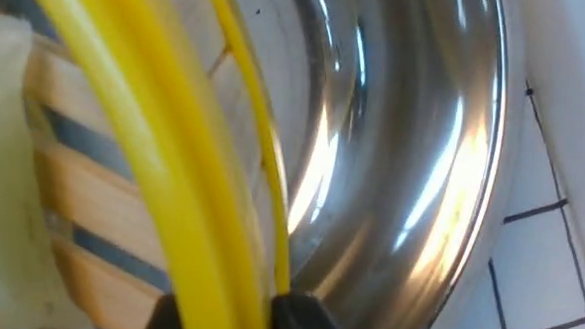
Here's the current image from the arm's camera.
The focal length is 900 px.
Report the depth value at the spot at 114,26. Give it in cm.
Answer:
Around 7.3cm.
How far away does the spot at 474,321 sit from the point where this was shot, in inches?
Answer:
Depth: 14.3in.
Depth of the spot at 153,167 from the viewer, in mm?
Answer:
I'd estimate 78mm.
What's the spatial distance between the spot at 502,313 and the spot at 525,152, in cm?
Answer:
Roughly 6.5cm.
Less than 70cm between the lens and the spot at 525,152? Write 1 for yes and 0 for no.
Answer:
1
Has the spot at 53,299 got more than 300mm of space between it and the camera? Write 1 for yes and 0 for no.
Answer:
0
